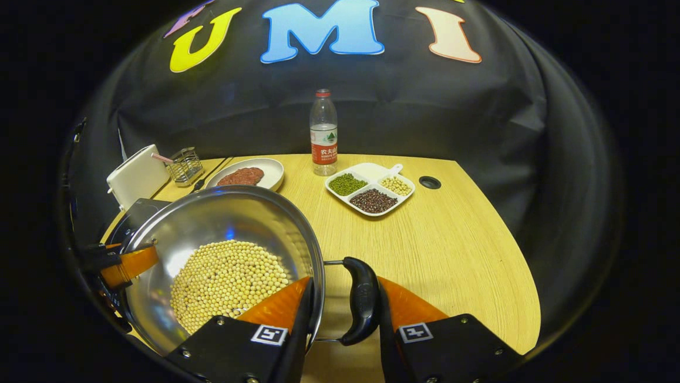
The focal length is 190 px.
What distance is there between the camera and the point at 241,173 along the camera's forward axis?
0.422 m

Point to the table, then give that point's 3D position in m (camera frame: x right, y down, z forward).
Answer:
(461, 268), at (0.186, 0.130, 0.221)

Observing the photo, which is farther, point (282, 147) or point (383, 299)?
point (282, 147)

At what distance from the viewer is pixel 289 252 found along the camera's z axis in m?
0.193

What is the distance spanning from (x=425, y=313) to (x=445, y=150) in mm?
564

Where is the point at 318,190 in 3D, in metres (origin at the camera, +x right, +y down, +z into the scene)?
(-0.047, -0.004, 0.408)

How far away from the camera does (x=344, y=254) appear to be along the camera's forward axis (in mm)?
264

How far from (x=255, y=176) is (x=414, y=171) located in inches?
16.03

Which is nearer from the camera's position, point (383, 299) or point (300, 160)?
point (383, 299)

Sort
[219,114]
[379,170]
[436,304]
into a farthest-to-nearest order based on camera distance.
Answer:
1. [219,114]
2. [379,170]
3. [436,304]

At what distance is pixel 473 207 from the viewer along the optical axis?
1.112 feet

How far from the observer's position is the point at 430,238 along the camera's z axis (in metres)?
0.280

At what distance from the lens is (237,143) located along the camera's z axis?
563 millimetres

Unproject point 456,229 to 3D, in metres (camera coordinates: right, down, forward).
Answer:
(0.213, 0.076, 0.290)

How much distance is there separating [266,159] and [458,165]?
0.567 m

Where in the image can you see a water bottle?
(323, 130)

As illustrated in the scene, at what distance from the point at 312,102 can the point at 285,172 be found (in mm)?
240

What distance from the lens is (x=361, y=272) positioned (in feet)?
0.395

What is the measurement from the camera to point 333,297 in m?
0.203
